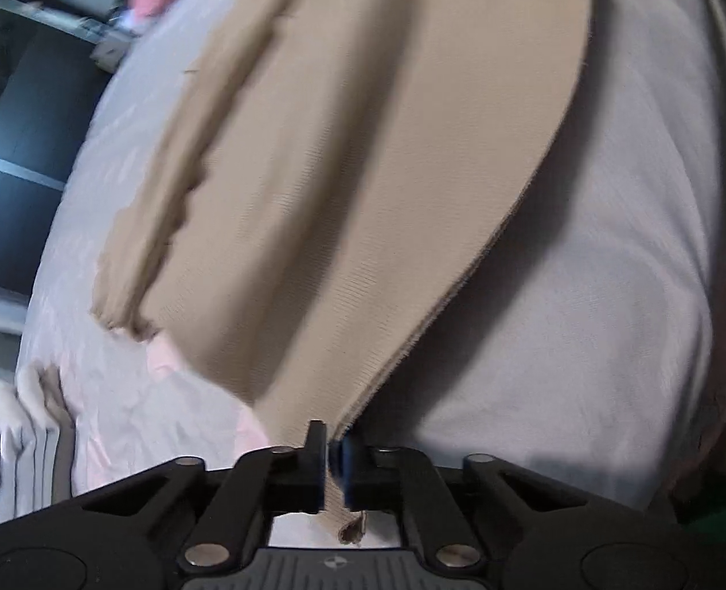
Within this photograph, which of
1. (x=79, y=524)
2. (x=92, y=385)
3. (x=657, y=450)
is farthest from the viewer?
(x=92, y=385)

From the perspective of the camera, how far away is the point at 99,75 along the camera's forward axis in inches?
74.67

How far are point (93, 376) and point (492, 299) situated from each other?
455mm

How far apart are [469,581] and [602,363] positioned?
9.5 cm

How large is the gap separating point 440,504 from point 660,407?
0.09 meters

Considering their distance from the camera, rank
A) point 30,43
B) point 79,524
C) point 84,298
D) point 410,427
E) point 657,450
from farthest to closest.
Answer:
1. point 30,43
2. point 84,298
3. point 410,427
4. point 657,450
5. point 79,524

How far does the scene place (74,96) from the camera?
1831 mm

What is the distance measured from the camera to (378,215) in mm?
171

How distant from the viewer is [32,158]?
176.2cm

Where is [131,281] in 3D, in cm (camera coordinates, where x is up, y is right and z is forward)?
(1.3, -18.0, 30.0)

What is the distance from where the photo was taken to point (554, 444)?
125 mm

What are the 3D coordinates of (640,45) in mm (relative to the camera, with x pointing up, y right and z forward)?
(110, 120, 132)

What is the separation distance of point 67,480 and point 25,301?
2.19m

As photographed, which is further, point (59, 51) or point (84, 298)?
point (59, 51)

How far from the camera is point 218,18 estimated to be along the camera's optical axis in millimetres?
528

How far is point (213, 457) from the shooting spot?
0.748 ft

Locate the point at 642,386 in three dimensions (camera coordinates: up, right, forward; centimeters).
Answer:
(-2.6, 8.8, 11.2)

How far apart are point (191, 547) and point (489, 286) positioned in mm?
128

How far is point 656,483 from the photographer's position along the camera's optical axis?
10.1 centimetres

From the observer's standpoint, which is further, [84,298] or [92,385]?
[84,298]

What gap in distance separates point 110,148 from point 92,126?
72.1 cm

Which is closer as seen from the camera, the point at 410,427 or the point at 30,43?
the point at 410,427

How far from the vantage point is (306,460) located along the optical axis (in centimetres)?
10.0
